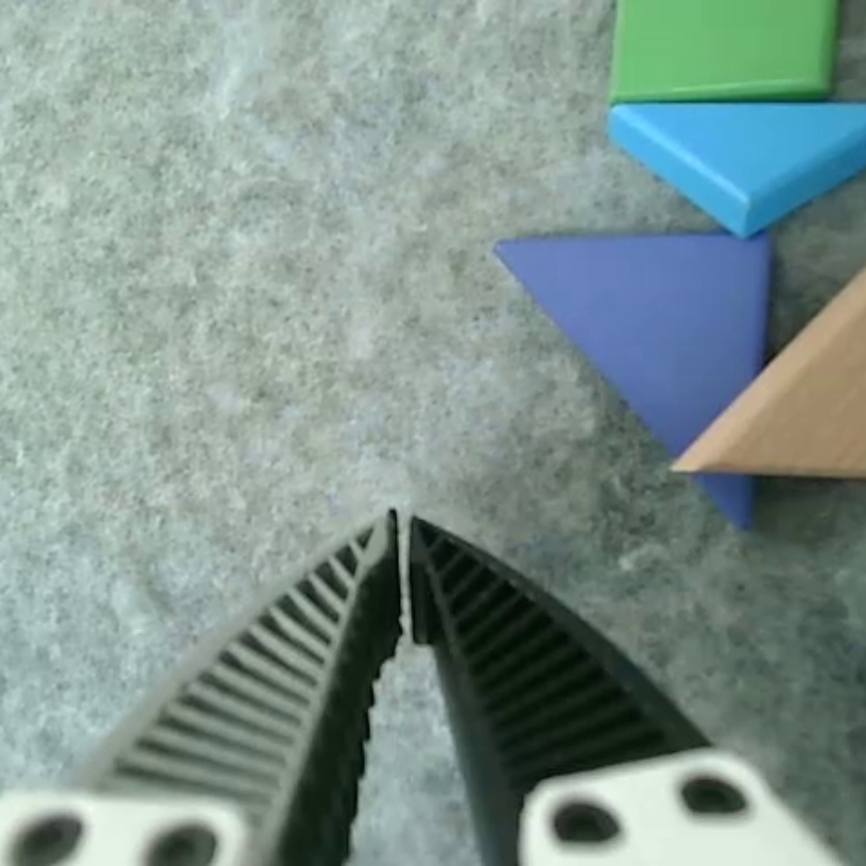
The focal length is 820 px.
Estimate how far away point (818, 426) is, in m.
0.114
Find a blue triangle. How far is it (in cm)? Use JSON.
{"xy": [760, 154], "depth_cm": 12.0}
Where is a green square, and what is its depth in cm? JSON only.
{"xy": [724, 49], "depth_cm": 12.4}
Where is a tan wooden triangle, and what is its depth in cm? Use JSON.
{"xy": [814, 397], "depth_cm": 11.4}
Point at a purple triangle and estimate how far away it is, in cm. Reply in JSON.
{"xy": [661, 334], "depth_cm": 12.6}
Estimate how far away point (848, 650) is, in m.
0.123
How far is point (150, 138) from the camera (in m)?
0.158
